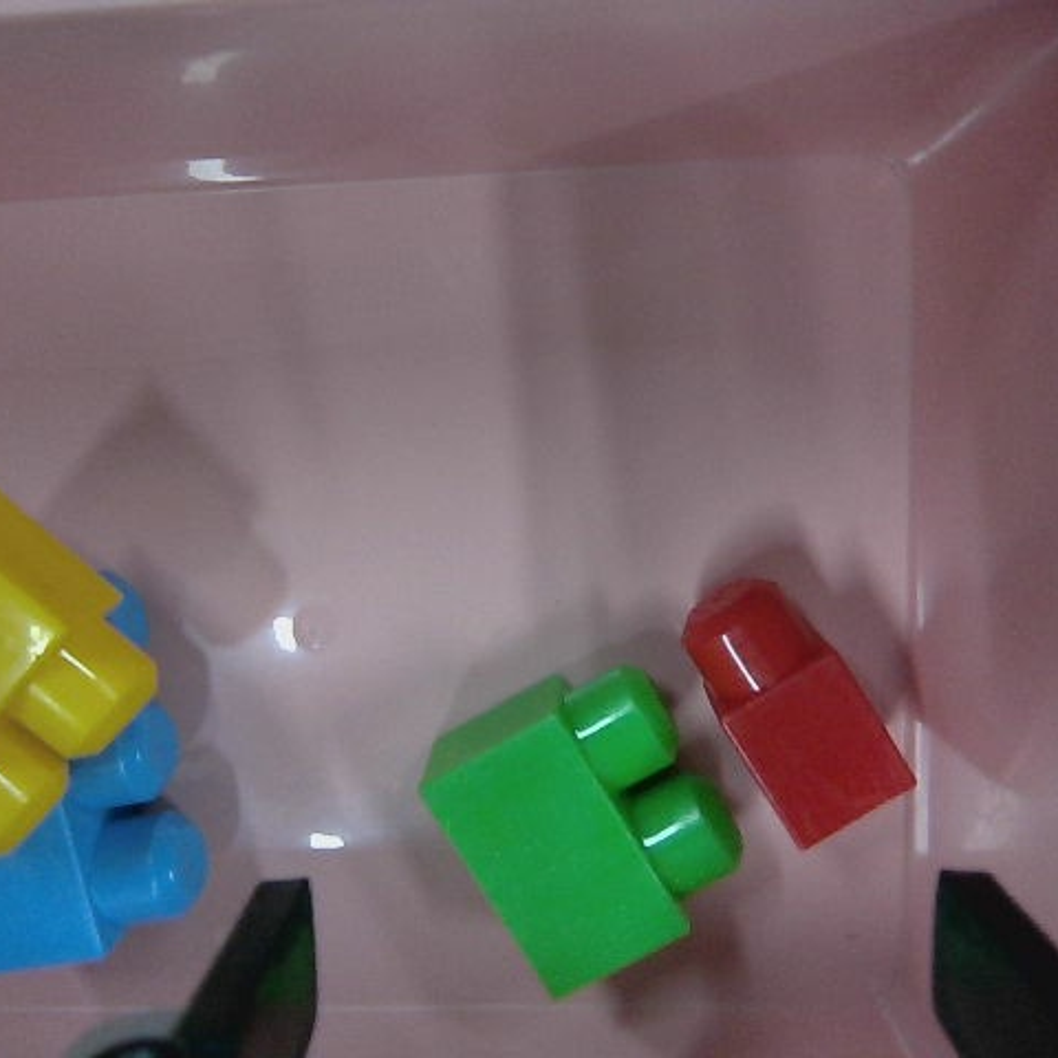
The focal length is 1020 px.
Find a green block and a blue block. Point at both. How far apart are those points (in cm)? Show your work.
Green block: pixel (585, 838), depth ≈ 23.4 cm
Blue block: pixel (109, 865), depth ≈ 24.2 cm
Gap across the image ≈ 11.3 cm
Depth gap = 24.2 - 23.4 = 0.8 cm
Distance = √(gap across the image² + depth gap²) = √(11.3² + 0.8²) = 11.3 cm
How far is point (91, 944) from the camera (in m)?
0.241
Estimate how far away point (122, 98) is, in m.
0.182
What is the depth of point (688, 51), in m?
0.176
